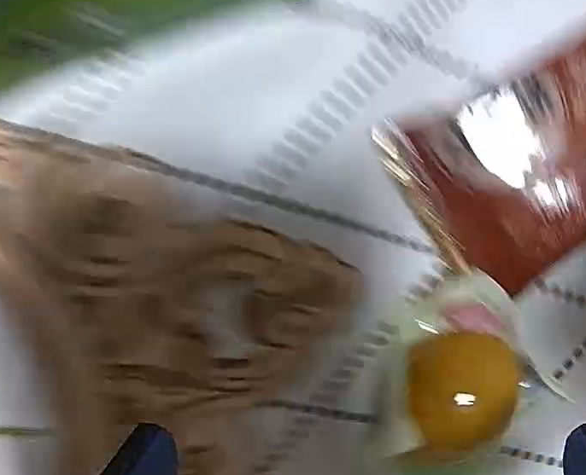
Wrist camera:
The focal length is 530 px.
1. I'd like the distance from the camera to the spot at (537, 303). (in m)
0.136 metres
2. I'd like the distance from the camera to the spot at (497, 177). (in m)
0.134 metres
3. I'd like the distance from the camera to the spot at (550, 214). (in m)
0.135 metres
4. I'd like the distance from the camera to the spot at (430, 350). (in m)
0.135 metres
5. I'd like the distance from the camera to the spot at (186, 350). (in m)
0.131 metres
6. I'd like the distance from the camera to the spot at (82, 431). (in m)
0.131 metres
